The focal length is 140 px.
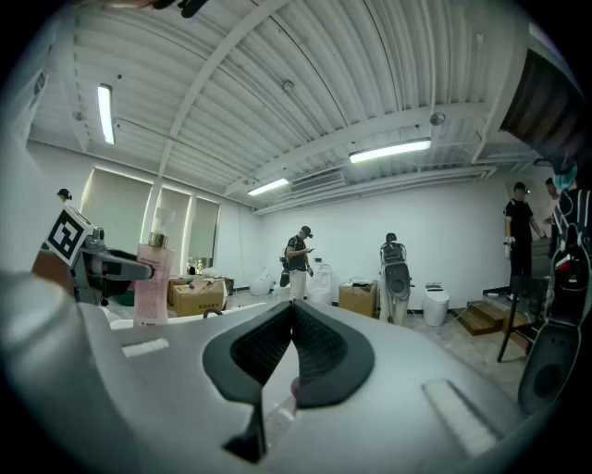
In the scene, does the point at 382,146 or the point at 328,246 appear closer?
the point at 382,146

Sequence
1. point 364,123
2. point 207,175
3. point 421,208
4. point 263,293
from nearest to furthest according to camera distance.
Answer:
point 364,123 < point 421,208 < point 207,175 < point 263,293

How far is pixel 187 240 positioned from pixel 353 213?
3.580 meters

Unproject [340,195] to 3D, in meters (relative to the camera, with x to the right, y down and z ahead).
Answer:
(1.009, -0.841, 2.871)

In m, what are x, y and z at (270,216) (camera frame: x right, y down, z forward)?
(-0.684, -0.539, 3.992)

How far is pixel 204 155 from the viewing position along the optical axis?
6.333ft

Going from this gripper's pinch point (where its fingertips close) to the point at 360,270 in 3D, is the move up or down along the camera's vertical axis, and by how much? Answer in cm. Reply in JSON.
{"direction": "down", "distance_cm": 63.2}

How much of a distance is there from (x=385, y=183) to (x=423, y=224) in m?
0.988

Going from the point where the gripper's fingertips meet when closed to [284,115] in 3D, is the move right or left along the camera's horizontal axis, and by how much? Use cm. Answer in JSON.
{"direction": "left", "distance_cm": 10.5}

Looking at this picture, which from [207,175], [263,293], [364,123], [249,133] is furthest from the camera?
[263,293]

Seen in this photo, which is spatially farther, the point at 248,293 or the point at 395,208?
the point at 248,293

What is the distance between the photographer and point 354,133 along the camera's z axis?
1.367 meters

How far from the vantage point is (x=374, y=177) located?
8.064 ft

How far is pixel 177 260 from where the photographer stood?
244.0 cm

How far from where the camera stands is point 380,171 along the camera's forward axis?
88.65 inches

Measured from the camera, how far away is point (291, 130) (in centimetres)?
152.6

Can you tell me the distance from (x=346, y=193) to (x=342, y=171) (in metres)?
0.450

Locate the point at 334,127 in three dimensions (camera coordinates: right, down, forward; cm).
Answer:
(50.8, -135.7, 147.3)

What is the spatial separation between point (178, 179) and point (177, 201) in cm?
51.1

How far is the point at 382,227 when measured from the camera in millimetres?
2336

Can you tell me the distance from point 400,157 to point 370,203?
0.990m

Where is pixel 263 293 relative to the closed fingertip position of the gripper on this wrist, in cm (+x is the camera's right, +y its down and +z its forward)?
(-72.5, 134.9, 300.9)

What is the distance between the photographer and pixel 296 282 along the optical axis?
205.3 centimetres

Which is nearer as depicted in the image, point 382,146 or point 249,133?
point 382,146

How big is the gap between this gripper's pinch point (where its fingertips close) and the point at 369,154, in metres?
1.922

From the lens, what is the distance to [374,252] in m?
2.366

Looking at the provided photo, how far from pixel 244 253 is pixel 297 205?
1963 mm
